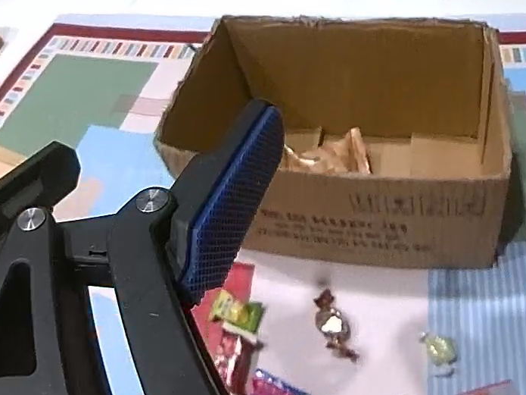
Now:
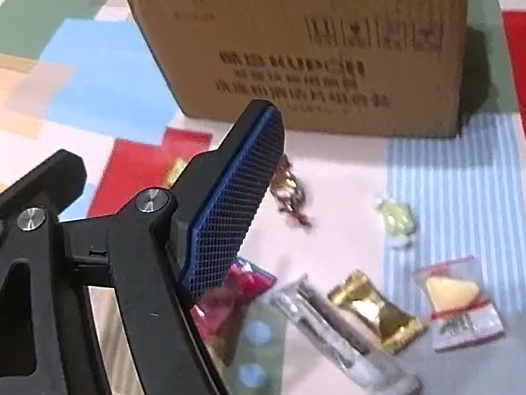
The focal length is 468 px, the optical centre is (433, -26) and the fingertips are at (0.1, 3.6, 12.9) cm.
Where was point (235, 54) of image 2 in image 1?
[277, 213]
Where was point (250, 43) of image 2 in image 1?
[292, 207]
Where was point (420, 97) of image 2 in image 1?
[460, 246]
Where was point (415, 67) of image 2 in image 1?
[456, 227]
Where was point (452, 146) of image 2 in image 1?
[490, 276]
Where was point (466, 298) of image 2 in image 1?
out of view
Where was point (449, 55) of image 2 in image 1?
[490, 218]
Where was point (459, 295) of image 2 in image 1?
out of view
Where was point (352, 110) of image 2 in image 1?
[393, 253]
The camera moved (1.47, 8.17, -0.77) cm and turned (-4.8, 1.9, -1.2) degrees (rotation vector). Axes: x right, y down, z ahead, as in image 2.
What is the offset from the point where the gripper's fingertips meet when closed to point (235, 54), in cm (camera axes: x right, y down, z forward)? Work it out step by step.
In image 1: (277, 213)
Lens distortion: too large to triangulate
Depth ≈ 29.3 cm
Right of the camera ≈ -13.4 cm
Down from the camera ≈ 5.4 cm
From the fingertips = (right, down, depth) - fingertips = (-13.4, 5.4, 29.3) - (0.1, 3.6, 12.9) = (-13.5, 1.8, 16.4) cm
Would closing now pinch that exact spot? no
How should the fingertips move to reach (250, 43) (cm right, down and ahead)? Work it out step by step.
In image 1: (292, 207)
Lens distortion: too large to triangulate
Depth ≈ 28.5 cm
Right of the camera ≈ -11.9 cm
Down from the camera ≈ 4.5 cm
From the fingertips = (right, down, depth) - fingertips = (-11.9, 4.5, 28.5) - (0.1, 3.6, 12.9) = (-12.0, 0.9, 15.6) cm
Would closing now pinch that exact spot? no
